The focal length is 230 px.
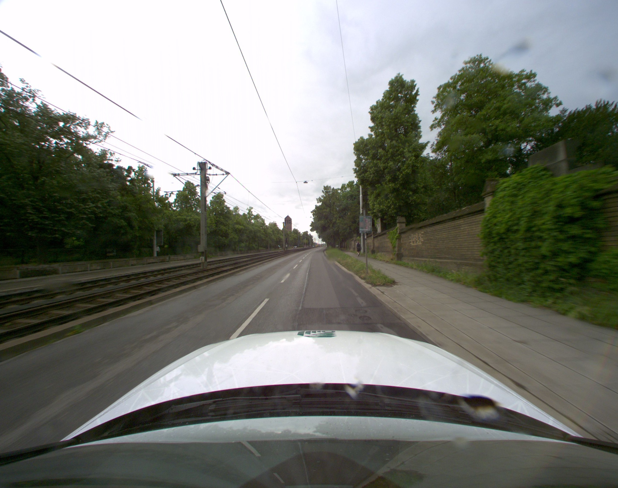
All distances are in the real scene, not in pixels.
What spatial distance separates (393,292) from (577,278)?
369 cm

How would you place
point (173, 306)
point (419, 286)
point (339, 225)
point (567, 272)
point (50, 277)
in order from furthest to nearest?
point (339, 225) > point (50, 277) > point (419, 286) > point (173, 306) > point (567, 272)

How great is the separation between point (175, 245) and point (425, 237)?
43626mm

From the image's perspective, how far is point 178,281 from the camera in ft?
37.4

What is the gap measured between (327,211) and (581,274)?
51708mm

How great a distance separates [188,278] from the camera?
12550 millimetres

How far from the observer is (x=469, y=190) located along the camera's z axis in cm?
3031

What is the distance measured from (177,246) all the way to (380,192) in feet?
126

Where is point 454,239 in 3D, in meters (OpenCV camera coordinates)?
(5.33, -0.10, 8.71)

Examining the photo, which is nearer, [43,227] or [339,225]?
[43,227]

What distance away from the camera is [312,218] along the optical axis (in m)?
60.6

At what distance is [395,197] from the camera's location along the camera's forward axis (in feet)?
61.9

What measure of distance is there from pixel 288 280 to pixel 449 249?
6.82m

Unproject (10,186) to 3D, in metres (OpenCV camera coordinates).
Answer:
(-21.79, -4.00, 16.63)

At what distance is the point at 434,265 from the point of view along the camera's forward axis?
10092 millimetres

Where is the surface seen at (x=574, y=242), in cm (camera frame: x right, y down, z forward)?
(493, 0, 436)

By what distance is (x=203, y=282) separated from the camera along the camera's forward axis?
9.60 m

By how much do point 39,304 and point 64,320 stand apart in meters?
2.90

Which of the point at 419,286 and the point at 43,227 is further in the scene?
the point at 43,227

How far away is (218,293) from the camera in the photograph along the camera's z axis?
799 centimetres

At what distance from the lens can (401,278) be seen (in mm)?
9233

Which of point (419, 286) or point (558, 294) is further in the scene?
point (419, 286)

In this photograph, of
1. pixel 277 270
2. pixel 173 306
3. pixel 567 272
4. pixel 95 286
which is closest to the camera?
pixel 567 272
